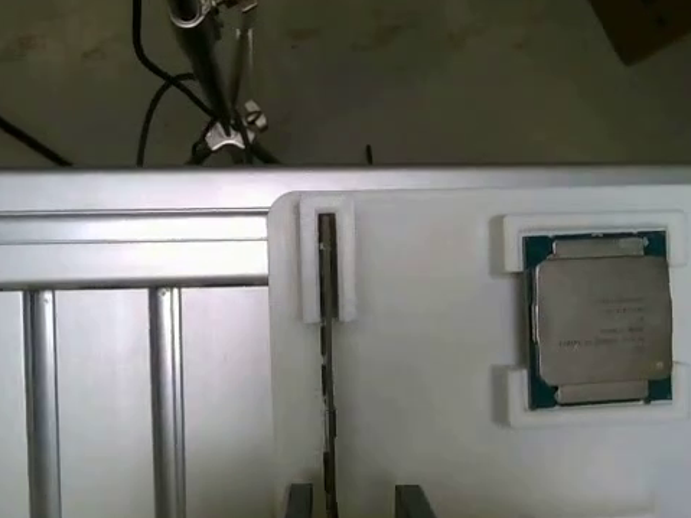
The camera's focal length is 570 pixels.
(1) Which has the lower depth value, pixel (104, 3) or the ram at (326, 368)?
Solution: The ram at (326, 368).
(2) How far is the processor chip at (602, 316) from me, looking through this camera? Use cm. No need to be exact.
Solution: About 17cm.
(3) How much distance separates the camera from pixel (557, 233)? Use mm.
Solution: About 176mm.
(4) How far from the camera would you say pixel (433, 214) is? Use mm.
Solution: About 181mm.
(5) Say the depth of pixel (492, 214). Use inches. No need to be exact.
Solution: About 7in.
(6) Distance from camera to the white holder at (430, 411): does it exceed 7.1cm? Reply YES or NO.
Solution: YES.
